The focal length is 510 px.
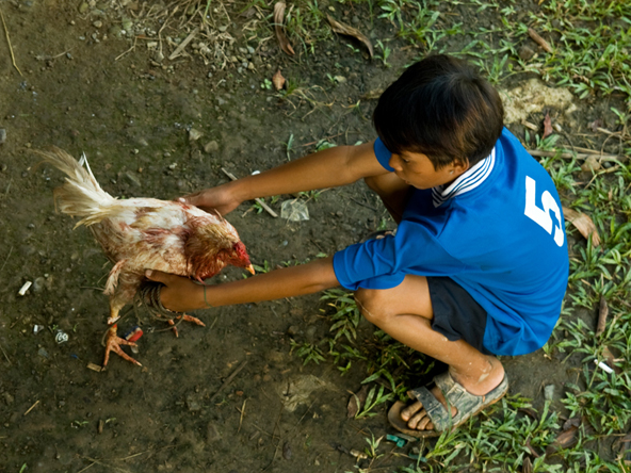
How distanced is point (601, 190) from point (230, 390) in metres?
3.05

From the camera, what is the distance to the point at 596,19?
182 inches

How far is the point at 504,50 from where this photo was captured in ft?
14.5

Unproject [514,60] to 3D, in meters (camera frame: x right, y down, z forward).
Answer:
(1.71, -1.52, 4.40)

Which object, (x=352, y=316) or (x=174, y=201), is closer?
(x=174, y=201)

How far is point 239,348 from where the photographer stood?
10.1ft

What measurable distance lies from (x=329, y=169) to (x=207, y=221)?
0.69 meters

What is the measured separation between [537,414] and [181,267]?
2.23 m

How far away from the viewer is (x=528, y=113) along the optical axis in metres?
4.19

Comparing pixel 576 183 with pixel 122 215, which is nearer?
pixel 122 215

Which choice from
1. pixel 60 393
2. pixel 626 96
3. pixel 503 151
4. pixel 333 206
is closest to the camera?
pixel 503 151

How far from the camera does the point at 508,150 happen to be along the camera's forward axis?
2379 millimetres

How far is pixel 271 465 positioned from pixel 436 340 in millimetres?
1122

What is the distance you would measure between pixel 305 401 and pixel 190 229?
1210 mm

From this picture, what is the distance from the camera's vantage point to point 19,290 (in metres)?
3.02

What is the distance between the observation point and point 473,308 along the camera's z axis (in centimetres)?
251

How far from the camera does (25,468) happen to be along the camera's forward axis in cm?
258

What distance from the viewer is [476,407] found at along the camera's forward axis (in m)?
2.88

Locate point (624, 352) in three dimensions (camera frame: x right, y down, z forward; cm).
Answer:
(195, 73, 322)

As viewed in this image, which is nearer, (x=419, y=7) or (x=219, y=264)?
(x=219, y=264)

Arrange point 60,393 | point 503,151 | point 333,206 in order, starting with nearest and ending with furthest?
1. point 503,151
2. point 60,393
3. point 333,206

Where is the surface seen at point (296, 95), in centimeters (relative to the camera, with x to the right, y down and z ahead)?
(-15, -110, 399)

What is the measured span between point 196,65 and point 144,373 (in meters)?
2.34
